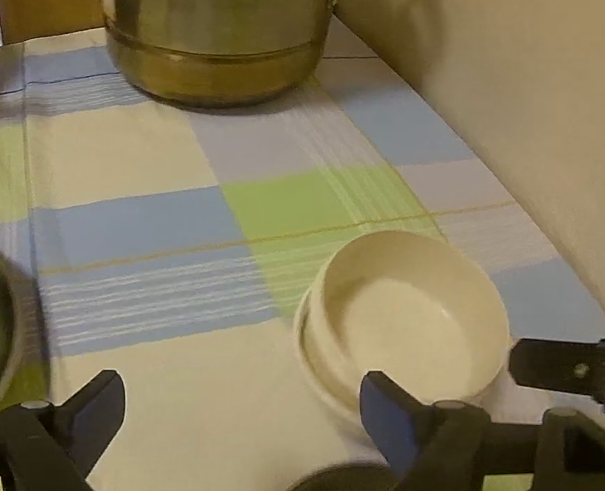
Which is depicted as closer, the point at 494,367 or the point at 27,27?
the point at 494,367

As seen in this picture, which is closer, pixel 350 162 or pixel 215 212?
pixel 215 212

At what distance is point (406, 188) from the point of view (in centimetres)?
49.1

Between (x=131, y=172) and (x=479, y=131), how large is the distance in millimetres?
377

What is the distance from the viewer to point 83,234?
15.33 inches

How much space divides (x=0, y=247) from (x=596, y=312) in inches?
20.55

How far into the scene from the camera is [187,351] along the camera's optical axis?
337 mm

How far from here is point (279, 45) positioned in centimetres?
48.0

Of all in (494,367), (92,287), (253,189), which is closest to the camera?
(494,367)

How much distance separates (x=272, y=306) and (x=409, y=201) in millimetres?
183

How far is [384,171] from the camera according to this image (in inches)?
19.80

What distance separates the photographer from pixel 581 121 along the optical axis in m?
0.42

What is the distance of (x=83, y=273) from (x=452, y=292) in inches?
10.34

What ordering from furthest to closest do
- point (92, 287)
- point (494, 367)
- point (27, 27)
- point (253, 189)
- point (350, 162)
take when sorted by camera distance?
1. point (27, 27)
2. point (350, 162)
3. point (253, 189)
4. point (92, 287)
5. point (494, 367)

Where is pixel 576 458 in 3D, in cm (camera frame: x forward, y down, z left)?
(8.2, 3.9, -5.3)

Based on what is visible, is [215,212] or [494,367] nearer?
[494,367]

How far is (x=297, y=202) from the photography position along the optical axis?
453mm

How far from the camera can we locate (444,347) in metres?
0.31

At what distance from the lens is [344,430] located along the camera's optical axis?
12.49 inches

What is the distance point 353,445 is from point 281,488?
0.06 m

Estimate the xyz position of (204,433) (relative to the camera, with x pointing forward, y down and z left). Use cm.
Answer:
(30.1, 11.6, 5.8)

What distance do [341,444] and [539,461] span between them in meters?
0.25

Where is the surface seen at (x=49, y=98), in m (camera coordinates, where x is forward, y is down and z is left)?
(0.506, -0.165, 0.274)
